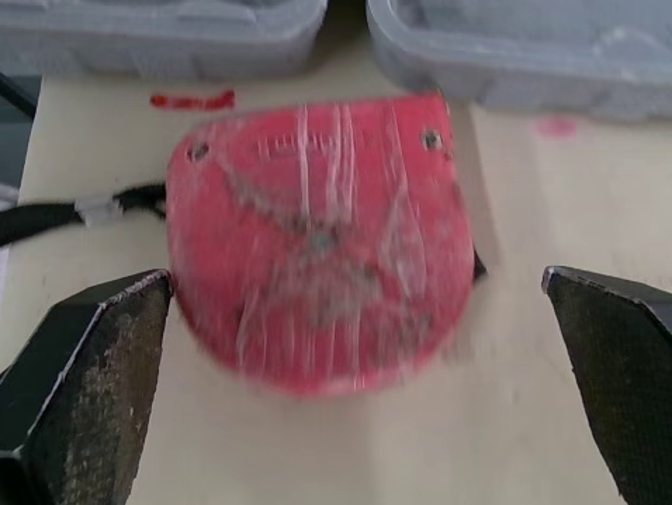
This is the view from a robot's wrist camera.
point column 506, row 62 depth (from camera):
11.5 centimeters.
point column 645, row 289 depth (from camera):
8.1 centimeters.
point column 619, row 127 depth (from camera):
13.6 centimeters.
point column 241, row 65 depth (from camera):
12.1 centimeters.
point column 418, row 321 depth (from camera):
9.5 centimeters.
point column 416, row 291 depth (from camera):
9.6 centimeters.
